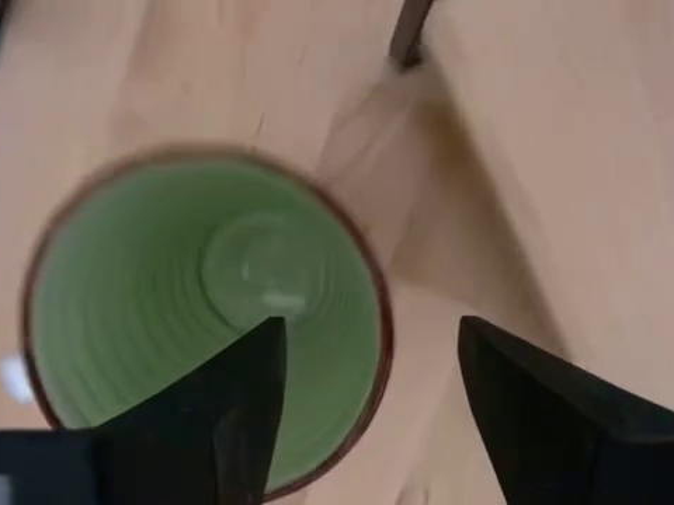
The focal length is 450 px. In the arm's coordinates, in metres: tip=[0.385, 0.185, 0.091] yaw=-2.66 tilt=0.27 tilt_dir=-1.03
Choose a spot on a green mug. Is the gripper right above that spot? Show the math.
Green mug: at (152, 309)
Where the gripper would land: (378, 332)
Offset right in the image ≈ -0.066 m
Offset up in the image ≈ -0.001 m
Image right, in the arm's axes = (cos(yaw), sin(yaw)) = (cos(-2.66), sin(-2.66)) = (-0.886, -0.463)
Image up, in the arm's axes = (-sin(yaw), cos(yaw)) = (0.463, -0.886)
Move = offset right × image right + offset up × image up = -0.066 × (-0.886, -0.463) + (-0.001) × (0.463, -0.886) = (0.058, 0.031) m
Target = tip + move = (0.385, 0.185) + (0.058, 0.031) = (0.443, 0.216) m
Length of the move = √(0.058² + 0.031²) = 0.066 m
Lined up (within 0.02 m)? 0.066 ≥ 0.02, so no
